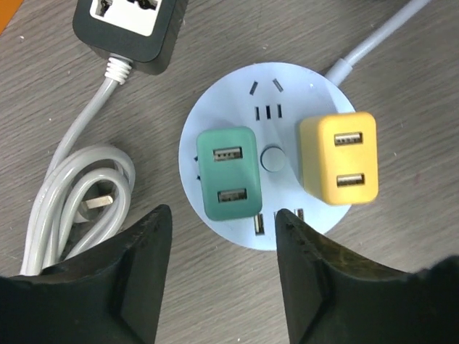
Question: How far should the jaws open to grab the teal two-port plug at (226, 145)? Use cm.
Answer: approx. 2.5 cm

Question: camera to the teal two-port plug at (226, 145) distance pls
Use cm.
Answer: approx. 13.2 cm

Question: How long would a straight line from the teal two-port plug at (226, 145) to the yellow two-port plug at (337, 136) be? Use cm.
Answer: approx. 4.7 cm

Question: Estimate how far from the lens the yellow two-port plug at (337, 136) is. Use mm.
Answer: approx. 133 mm

